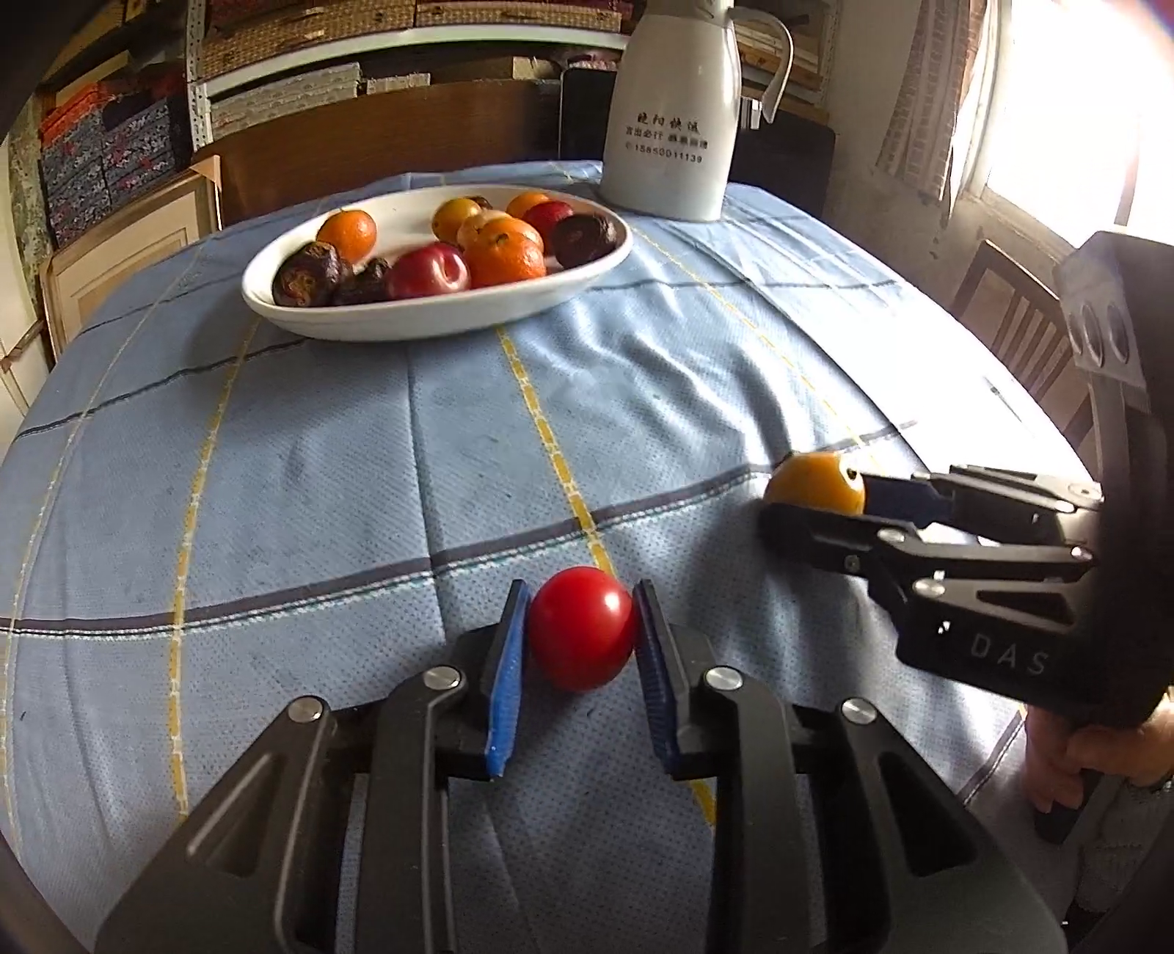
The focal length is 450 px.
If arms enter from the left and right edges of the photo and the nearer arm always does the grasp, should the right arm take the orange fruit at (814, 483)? yes
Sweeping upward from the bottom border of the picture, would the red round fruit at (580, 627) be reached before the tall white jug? yes
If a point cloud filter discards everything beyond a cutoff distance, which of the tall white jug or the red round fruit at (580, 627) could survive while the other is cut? the red round fruit
